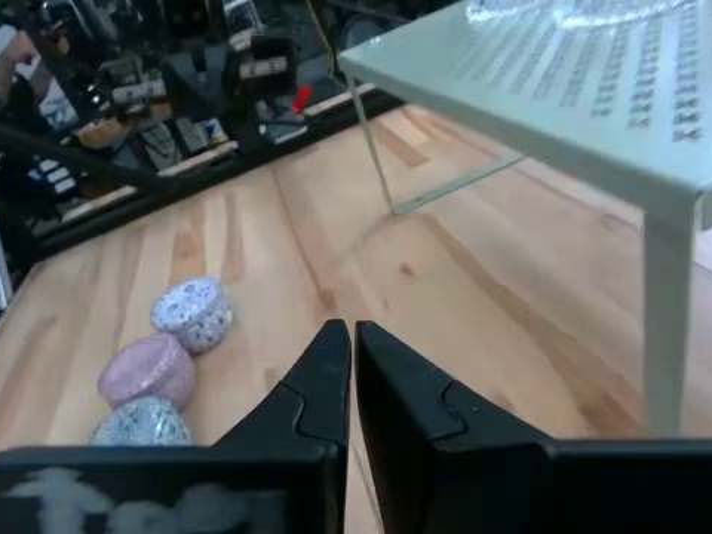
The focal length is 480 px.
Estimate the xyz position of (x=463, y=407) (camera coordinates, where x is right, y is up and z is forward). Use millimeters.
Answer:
(15, -20, 69)

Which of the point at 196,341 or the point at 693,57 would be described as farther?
the point at 196,341

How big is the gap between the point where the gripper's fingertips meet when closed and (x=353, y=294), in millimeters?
271

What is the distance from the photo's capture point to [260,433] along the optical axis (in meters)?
0.060

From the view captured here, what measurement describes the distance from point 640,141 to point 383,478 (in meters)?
0.117

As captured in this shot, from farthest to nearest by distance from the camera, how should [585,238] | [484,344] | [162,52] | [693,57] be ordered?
[162,52]
[585,238]
[484,344]
[693,57]

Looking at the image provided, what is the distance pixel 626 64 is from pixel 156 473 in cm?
21.5

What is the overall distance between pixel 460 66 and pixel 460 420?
23.4cm

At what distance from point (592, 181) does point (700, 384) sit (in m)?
0.157

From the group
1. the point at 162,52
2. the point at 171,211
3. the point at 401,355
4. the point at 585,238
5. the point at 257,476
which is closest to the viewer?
the point at 257,476

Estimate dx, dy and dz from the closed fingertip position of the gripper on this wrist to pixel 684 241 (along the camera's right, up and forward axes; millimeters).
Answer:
(81, 25, 18)

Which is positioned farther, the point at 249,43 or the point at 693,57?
the point at 249,43

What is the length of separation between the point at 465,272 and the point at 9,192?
641 mm

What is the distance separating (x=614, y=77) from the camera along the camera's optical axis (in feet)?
0.597

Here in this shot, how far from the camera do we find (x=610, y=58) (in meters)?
0.200

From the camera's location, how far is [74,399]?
0.379 metres

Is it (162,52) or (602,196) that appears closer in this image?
(602,196)

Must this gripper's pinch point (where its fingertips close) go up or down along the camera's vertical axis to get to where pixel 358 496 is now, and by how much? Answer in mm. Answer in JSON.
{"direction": "down", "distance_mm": 99}

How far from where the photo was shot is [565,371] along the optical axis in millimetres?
272

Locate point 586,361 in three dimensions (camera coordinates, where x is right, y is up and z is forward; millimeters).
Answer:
(125, -51, 274)

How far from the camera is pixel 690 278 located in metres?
0.133

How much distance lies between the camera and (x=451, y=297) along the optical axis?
34.6 centimetres

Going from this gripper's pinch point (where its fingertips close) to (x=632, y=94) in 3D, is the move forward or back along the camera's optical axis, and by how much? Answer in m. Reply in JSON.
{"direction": "forward", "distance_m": 0.058}

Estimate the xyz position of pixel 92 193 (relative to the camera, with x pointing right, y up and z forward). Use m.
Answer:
(-0.431, 0.120, 0.754)

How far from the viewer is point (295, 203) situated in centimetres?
54.7

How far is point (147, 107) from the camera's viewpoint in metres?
0.472

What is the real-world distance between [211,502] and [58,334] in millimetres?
536
